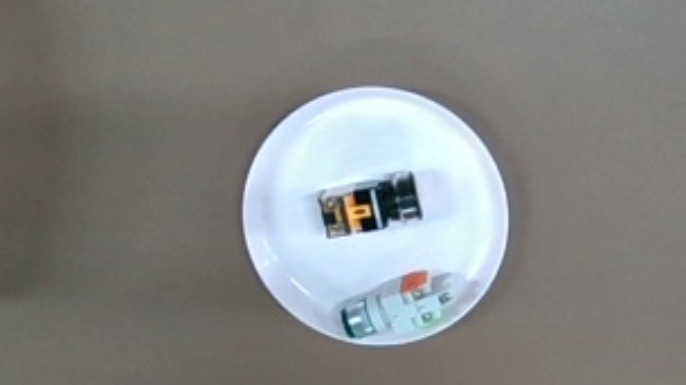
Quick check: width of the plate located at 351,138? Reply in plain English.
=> 7.2in
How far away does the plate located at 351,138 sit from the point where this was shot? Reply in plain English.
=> 23.4in.
